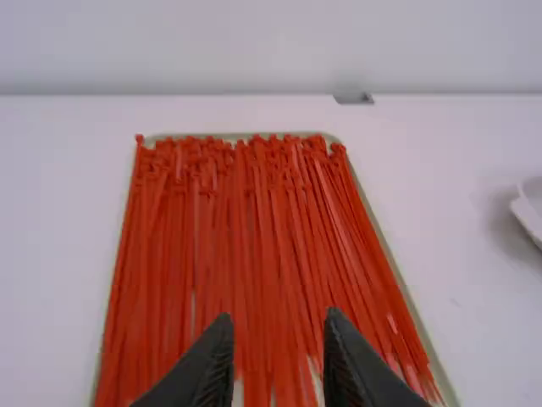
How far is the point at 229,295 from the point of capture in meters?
0.289

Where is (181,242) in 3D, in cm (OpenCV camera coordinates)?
(-9.4, 3.5, 32.0)

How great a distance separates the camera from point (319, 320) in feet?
0.921

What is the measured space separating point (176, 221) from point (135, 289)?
7.9cm

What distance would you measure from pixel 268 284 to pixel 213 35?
14.78 inches

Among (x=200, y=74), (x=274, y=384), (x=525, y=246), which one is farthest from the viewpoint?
(x=200, y=74)

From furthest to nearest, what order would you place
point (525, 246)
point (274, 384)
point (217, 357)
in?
1. point (525, 246)
2. point (274, 384)
3. point (217, 357)

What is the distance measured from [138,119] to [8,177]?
165 mm

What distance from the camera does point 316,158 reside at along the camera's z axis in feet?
1.365

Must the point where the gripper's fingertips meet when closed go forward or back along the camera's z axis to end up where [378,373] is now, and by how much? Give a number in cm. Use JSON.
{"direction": "back", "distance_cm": 3.2}

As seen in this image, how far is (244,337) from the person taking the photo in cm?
26.6

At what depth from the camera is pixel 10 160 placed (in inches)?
14.96

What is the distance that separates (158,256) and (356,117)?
36.4cm

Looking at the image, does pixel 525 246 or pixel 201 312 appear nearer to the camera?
pixel 201 312

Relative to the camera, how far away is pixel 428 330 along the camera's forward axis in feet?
0.957

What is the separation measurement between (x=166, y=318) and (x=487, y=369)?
0.270 meters

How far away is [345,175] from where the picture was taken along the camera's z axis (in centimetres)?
40.6

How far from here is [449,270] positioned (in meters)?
0.336

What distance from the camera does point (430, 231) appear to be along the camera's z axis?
370 mm

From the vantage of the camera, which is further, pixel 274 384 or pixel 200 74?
pixel 200 74

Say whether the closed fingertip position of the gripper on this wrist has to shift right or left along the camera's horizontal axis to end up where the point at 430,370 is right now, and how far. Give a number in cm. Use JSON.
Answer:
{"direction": "right", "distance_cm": 12.3}

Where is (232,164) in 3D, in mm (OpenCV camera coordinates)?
(-56, -51, 401)

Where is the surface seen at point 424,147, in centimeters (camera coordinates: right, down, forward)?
(21.3, -8.7, 47.8)

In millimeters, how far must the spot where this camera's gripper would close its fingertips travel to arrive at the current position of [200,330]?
193

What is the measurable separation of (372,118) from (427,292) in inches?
11.76

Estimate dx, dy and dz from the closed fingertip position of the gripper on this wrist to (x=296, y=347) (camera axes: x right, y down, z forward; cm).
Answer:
(1.4, 7.9, 17.1)

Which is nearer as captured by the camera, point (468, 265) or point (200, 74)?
point (468, 265)
